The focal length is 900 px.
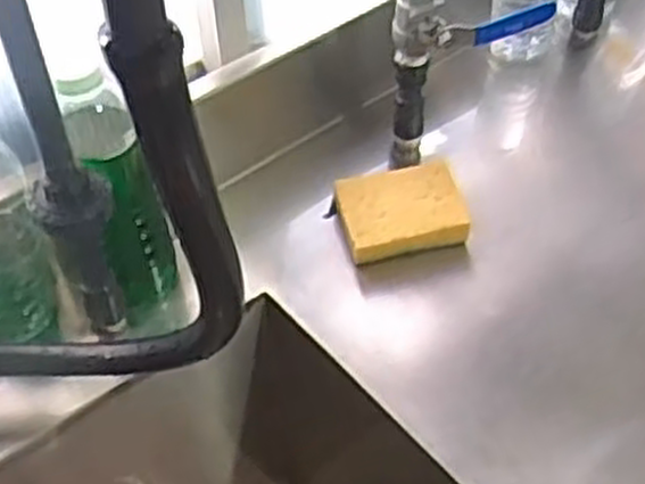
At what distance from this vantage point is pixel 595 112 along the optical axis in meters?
1.10

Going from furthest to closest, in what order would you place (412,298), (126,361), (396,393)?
(412,298), (396,393), (126,361)

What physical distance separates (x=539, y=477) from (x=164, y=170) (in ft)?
1.24

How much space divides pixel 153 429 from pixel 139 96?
73.7 centimetres

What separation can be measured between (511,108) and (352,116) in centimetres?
21.0

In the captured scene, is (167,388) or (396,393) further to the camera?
(167,388)

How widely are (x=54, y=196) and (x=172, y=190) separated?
0.25m

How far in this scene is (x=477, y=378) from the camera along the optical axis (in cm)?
65.3

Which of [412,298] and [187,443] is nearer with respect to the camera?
[412,298]

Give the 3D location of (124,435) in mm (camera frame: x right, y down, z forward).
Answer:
(-213, 209, 974)

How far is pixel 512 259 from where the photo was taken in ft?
2.42

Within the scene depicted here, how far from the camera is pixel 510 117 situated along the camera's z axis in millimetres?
963

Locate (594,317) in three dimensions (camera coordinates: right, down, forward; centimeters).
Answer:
(20.7, 5.7, 67.6)

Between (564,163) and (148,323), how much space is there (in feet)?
1.53

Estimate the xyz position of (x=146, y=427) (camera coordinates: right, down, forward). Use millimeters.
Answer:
(-193, 204, 989)

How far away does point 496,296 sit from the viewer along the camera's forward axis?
70.9 cm

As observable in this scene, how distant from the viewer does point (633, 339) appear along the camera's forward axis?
663mm

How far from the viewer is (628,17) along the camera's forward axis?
3.466 feet

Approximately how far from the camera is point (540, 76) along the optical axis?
948 millimetres

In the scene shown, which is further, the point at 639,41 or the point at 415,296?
the point at 639,41

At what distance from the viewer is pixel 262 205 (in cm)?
96.8

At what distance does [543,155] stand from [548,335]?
1.117 ft

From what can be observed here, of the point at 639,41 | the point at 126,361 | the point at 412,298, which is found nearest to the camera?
the point at 126,361
